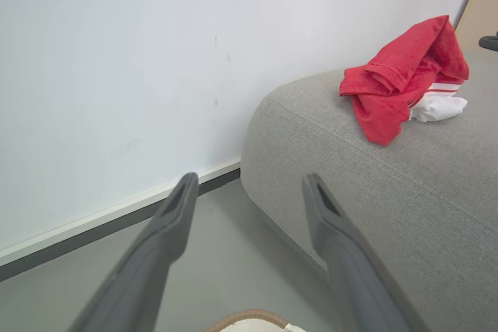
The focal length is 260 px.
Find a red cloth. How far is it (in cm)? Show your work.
Pixel: (421, 60)
Endpoints: (355, 114), (458, 47)
Size in pixels = √((458 - 355)² + (114 - 47)²) = 123 px
Actual size ≈ 16.6 cm
Depth = focal length × actual size / size in pixels = 260 × 16.6 / 123 = 35.1 cm
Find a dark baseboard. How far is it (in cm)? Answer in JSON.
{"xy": [28, 262], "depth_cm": 47.2}
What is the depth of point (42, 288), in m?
0.458
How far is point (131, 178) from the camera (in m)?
0.535
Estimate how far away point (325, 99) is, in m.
0.430
